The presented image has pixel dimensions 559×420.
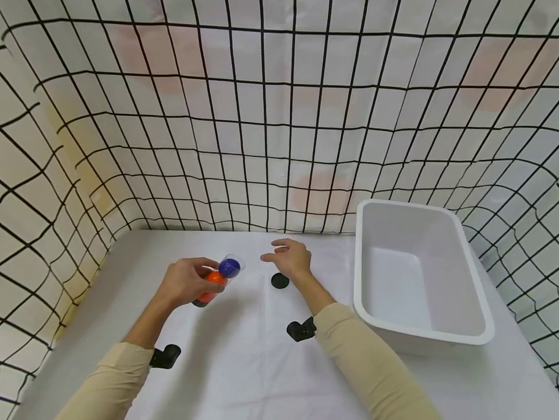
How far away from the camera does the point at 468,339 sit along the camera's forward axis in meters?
0.428

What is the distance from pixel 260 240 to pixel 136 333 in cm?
44.2

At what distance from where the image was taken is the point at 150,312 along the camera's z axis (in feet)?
1.354

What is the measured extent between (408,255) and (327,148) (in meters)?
0.402

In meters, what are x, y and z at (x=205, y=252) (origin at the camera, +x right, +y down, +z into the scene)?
(-0.200, 0.129, 0.772)

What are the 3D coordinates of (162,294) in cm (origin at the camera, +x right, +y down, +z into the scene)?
(-18.1, 14.5, 44.2)

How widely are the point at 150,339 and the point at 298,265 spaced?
25.8 cm

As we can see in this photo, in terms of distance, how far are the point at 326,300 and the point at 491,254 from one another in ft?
1.896

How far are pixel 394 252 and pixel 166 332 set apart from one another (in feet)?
1.944

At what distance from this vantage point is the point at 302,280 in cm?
48.7

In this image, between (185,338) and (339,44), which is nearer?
(339,44)

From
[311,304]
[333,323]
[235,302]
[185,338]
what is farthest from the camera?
[235,302]

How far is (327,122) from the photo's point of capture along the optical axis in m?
0.545

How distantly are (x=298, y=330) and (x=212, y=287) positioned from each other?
17.9 cm

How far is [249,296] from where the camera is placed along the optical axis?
679mm

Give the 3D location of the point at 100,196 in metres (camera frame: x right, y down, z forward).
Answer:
(-0.426, -0.035, 0.682)

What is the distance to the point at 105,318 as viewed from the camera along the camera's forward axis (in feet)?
2.089

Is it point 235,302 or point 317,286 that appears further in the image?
point 235,302

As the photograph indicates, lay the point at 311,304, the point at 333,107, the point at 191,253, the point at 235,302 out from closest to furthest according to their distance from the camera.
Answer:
the point at 311,304 → the point at 333,107 → the point at 235,302 → the point at 191,253

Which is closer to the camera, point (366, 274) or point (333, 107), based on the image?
point (333, 107)

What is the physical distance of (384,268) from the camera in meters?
0.741

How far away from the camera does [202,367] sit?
0.562 m

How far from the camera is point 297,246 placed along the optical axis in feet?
1.900
